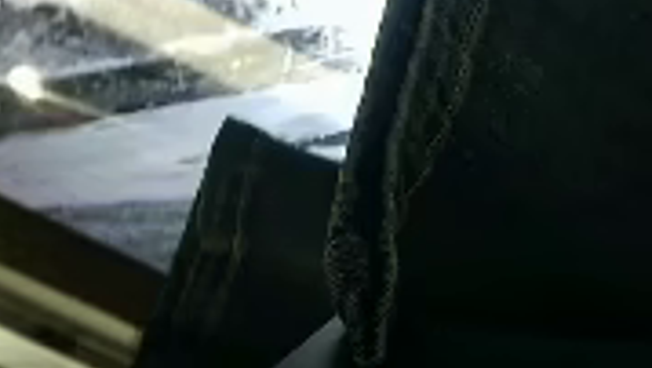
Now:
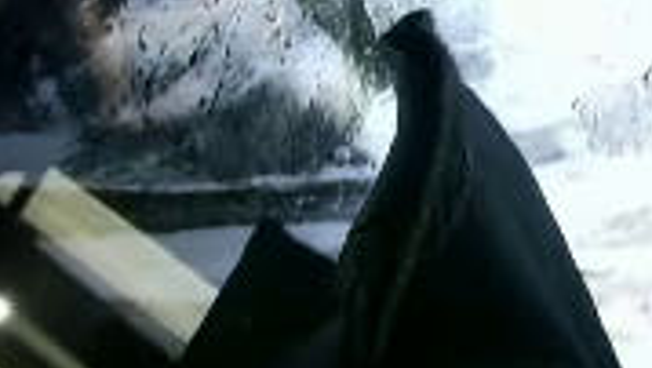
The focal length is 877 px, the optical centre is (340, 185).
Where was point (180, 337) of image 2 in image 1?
[150, 262]
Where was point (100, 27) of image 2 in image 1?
out of view
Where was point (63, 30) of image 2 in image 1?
out of view
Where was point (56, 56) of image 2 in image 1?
out of view
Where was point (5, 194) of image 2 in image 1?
out of view
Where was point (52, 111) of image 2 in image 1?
out of view
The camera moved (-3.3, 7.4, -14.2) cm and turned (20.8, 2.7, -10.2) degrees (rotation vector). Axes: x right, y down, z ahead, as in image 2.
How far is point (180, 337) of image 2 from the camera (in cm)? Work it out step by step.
In image 1: (150, 262)
Lens distortion: small
Corrected for the turn = (150, 262) rotated by (-20.8, -2.7, 10.2) degrees = (42, 566)
Shift in y = 566 - 337 = 229 px
Pixels from centre = 566 - 185 = 381 px
Depth = (focal length · move down - pixels from centre · move ahead) / shift = (877 · 7.4 - 381 · (-14.2)) / 229 = (6489.8 - (-5410.2)) / 229 = 11900 / 229 = 52.0 cm
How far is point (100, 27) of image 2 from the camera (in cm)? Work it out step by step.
In image 1: out of view, so can't triangulate
Estimated depth ≈ 52.8 cm
